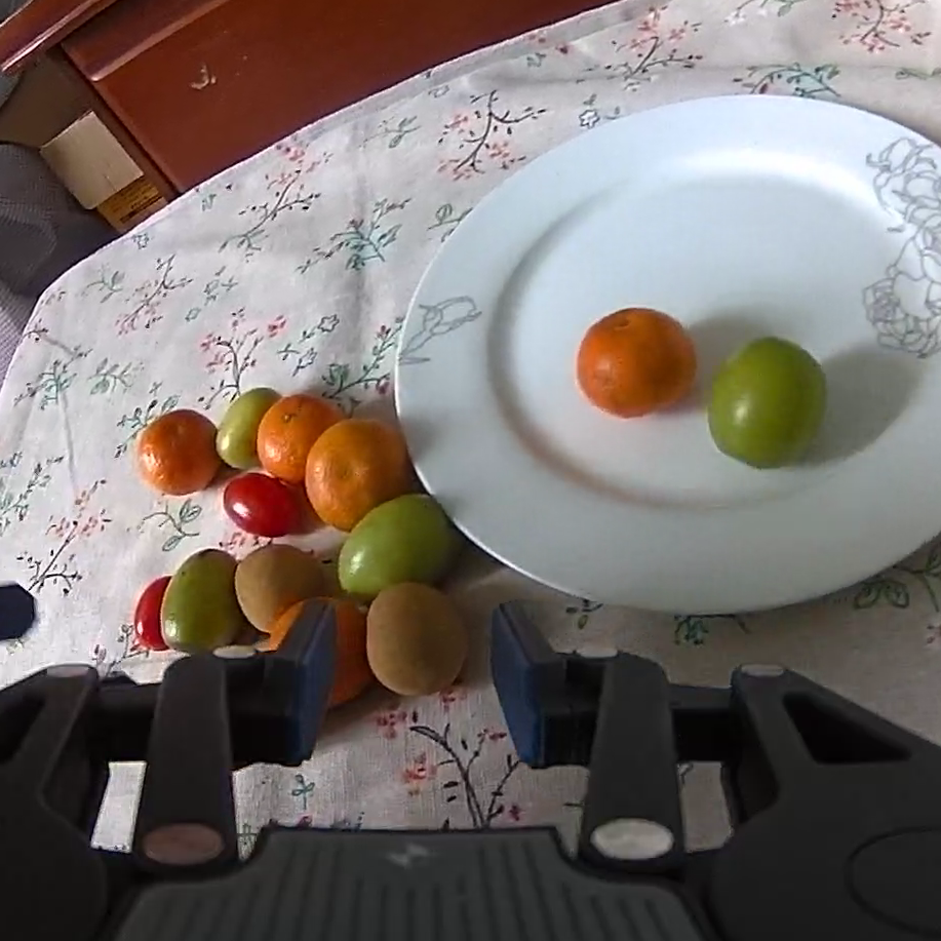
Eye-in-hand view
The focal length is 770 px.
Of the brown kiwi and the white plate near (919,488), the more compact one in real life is the brown kiwi.
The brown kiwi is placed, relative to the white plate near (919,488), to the left in this shot.
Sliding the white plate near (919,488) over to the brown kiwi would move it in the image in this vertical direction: down.
